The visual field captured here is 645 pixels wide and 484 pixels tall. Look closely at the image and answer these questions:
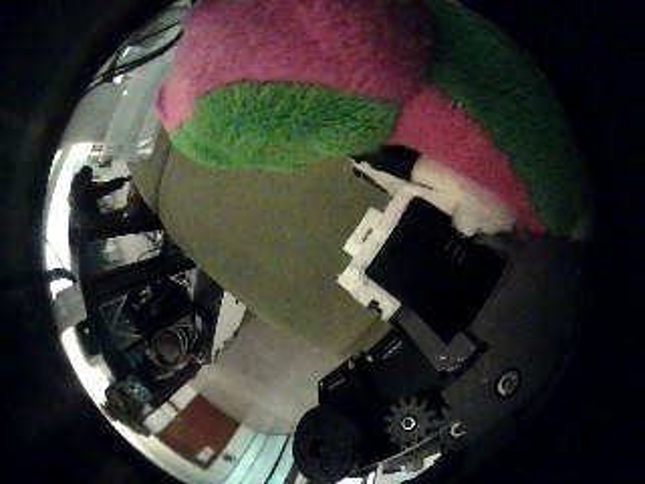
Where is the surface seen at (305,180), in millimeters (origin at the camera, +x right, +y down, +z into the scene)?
(-18, -69, 176)

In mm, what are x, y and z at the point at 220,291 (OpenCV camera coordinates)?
(-296, 159, 387)

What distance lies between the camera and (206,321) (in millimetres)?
436

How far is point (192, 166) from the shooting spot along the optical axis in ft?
0.690

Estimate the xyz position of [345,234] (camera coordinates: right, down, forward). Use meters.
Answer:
(0.030, -0.003, 0.178)

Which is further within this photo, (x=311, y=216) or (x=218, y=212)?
(x=218, y=212)

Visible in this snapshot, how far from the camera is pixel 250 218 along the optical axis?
19.9 cm

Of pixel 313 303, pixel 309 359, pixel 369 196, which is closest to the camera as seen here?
pixel 369 196

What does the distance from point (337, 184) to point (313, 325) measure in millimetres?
202

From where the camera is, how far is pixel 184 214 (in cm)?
23.5

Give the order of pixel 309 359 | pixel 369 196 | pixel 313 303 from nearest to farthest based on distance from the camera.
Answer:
1. pixel 369 196
2. pixel 313 303
3. pixel 309 359

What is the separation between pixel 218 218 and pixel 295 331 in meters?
0.219

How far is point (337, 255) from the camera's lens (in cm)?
18.3

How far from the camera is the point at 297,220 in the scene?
0.186 meters

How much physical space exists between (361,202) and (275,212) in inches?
4.26

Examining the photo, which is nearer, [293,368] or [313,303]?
[313,303]

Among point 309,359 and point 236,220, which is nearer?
point 236,220

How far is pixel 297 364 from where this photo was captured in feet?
2.679

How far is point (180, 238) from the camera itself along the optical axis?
252 millimetres

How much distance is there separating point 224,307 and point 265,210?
0.436 m

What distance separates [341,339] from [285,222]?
7.61 inches

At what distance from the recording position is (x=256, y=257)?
0.208 m

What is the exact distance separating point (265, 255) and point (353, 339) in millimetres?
183
